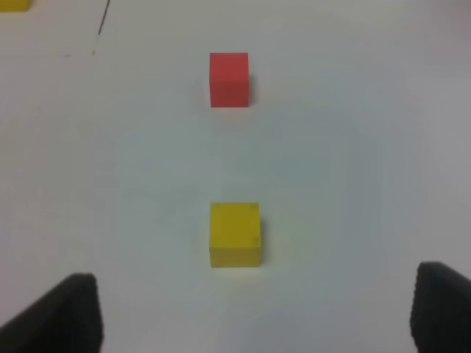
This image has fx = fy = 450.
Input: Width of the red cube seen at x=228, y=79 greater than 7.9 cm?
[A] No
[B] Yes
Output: A
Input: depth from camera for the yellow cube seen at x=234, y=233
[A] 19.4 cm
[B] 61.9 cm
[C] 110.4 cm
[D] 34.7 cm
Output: D
